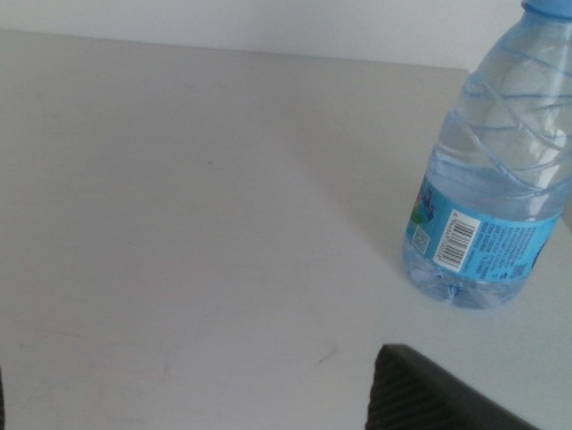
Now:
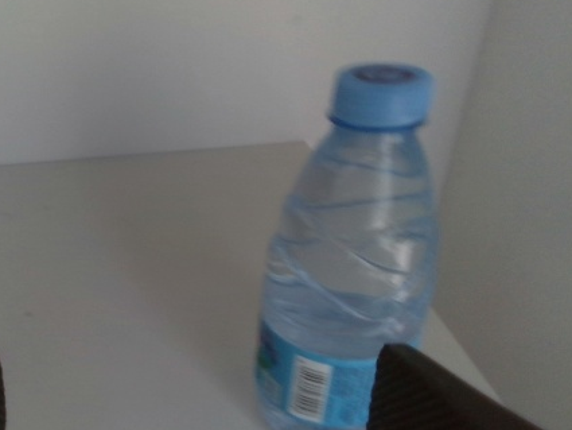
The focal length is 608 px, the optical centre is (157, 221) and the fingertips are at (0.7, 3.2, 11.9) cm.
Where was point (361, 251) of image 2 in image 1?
[529, 123]
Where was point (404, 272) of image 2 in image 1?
[560, 149]
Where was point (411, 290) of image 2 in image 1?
[562, 166]
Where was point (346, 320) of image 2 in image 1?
[504, 182]
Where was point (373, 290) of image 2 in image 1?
[531, 160]
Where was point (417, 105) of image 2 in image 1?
out of view
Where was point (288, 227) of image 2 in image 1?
[464, 102]
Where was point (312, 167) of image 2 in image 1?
[495, 54]
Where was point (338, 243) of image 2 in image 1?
[510, 112]
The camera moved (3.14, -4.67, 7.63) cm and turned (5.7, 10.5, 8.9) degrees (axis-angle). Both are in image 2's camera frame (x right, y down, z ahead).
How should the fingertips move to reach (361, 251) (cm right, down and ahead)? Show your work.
Same point in image 1: (529, 123)
Lens distortion: small
Corrected for the turn = (529, 123) rotated by (-5.7, -10.5, -8.9) degrees = (374, 147)
Shift in y = 147 - 251 = -104 px
Pixels from centre = 147 - 221 = -74 px
Depth = (focal length * move down - pixels from centre * move ahead) / shift = (608 * (-4.67) - (-74) * 7.63) / (-104) = (-2839.36 - (-564.62)) / (-104) = -2274.74 / (-104) = 21.9 cm
Right of the camera = (x - centre x) * depth / focal length = (361 - 157) * 21.9 / 608 = 7.3 cm
Down from the camera = (y - centre y) * depth / focal length = (251 - 221) * 21.9 / 608 = 1.1 cm
Offset = (right, down, depth) - fingertips = (7.3, 1.1, 21.9) - (0.7, 3.2, 11.9) = (6.6, -2.1, 10.0) cm
Is that point where the fingertips would close? no
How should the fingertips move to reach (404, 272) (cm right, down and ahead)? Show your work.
Same point in image 1: (560, 149)
Lens distortion: small
Corrected for the turn = (560, 149) rotated by (-5.7, -10.5, -8.9) degrees = (403, 167)
Shift in y = 167 - 272 = -105 px
Pixels from centre = 167 - 221 = -54 px
Depth = (focal length * move down - pixels from centre * move ahead) / shift = (608 * (-4.67) - (-54) * 7.63) / (-105) = (-2839.36 - (-412.02)) / (-105) = -2427.34 / (-105) = 23.1 cm
Right of the camera = (x - centre x) * depth / focal length = (404 - 157) * 23.1 / 608 = 9.4 cm
Down from the camera = (y - centre y) * depth / focal length = (272 - 221) * 23.1 / 608 = 1.9 cm
Offset = (right, down, depth) - fingertips = (9.4, 1.9, 23.1) - (0.7, 3.2, 11.9) = (8.7, -1.3, 11.2) cm
Is that point where the fingertips would close? no
